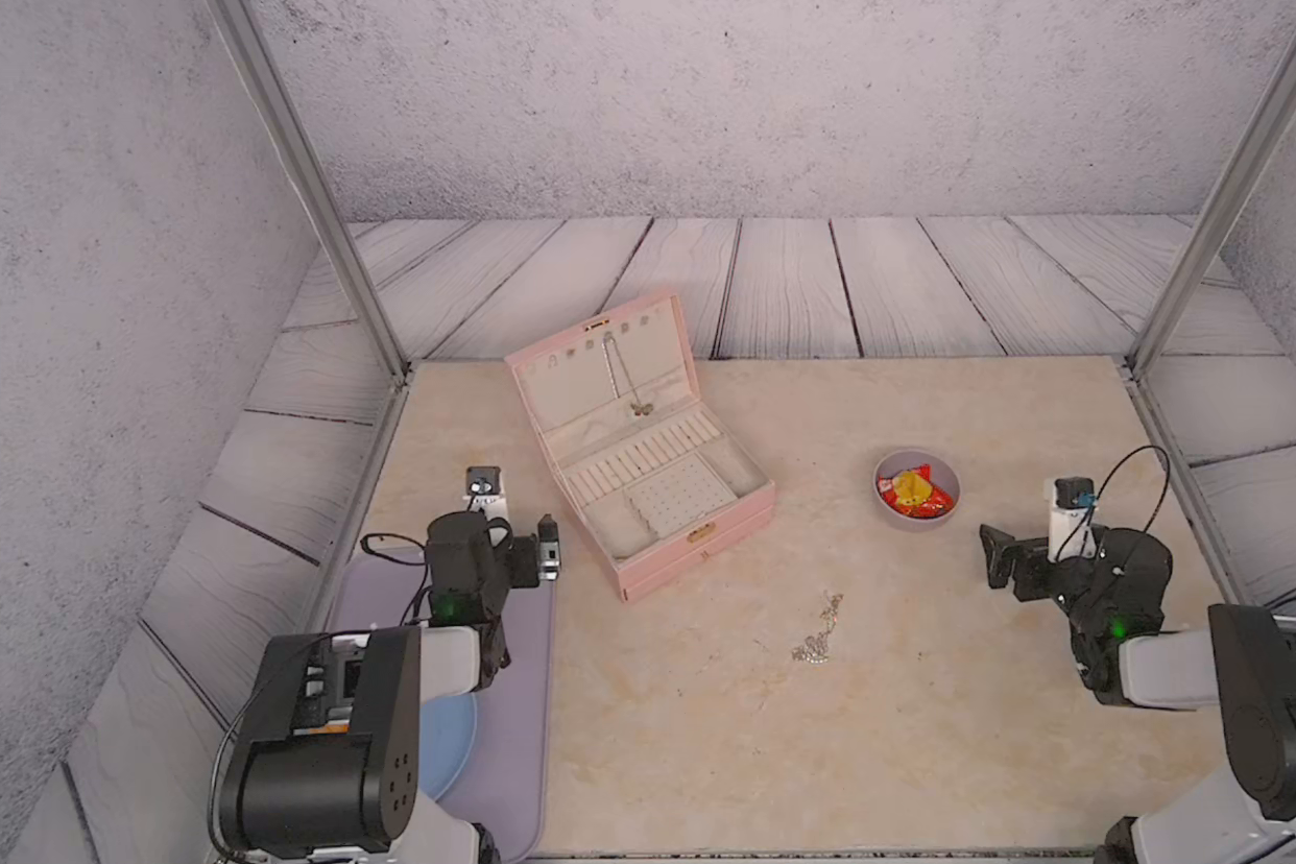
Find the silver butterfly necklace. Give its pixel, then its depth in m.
(609, 341), 0.978 m
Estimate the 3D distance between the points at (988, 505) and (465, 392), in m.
0.793
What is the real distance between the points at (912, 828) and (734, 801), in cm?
18.4
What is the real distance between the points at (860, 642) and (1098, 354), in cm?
65.9
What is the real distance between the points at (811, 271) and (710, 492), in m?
0.370
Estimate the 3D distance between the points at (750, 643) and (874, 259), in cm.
56.2
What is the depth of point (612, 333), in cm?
97.0
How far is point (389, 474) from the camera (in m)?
1.107
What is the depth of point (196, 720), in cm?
80.8
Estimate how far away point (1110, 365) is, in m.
1.241
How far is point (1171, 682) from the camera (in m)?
0.633
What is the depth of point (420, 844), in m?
0.557
